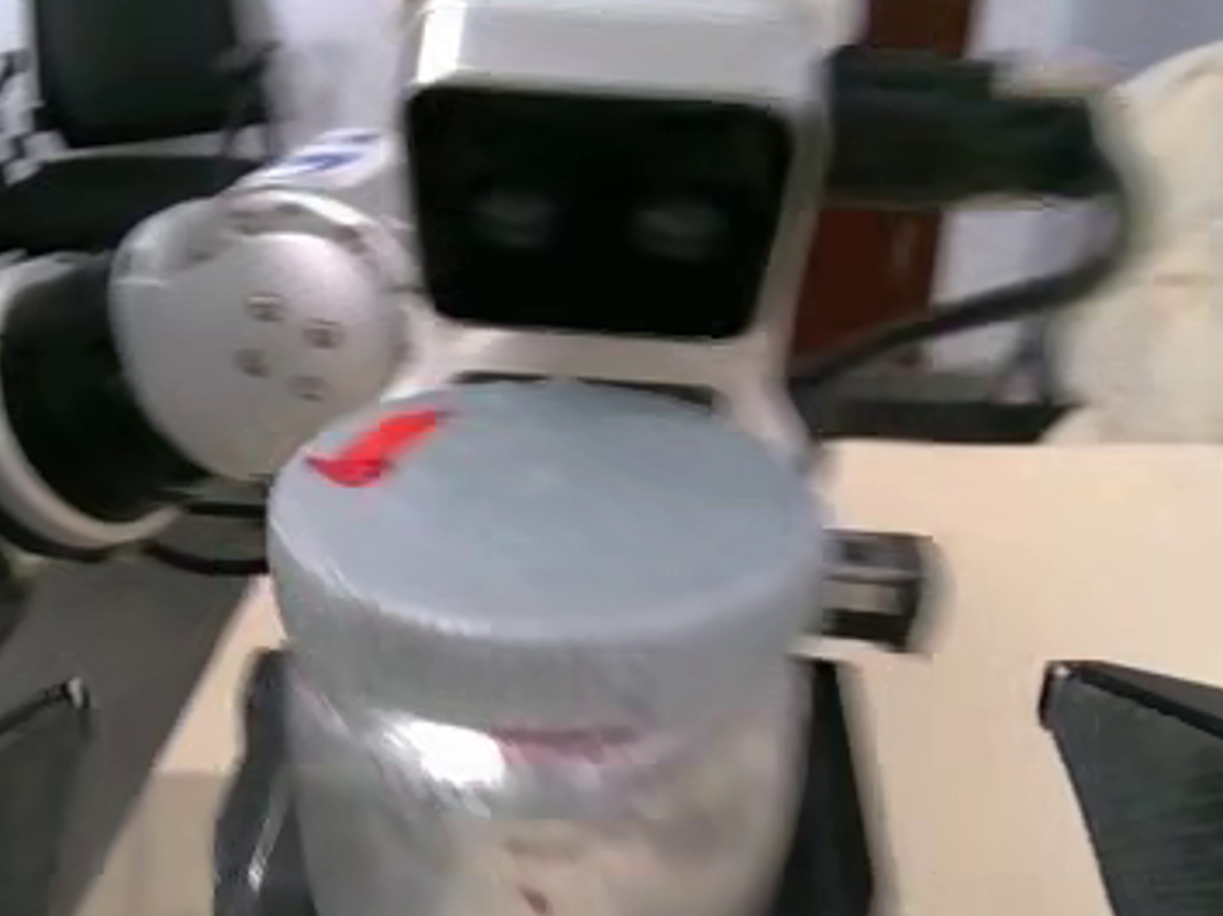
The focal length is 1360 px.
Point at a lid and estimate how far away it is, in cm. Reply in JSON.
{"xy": [495, 554], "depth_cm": 9.3}
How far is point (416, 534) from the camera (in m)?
0.097
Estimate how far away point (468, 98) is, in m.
0.118
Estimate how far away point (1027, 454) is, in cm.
57.1
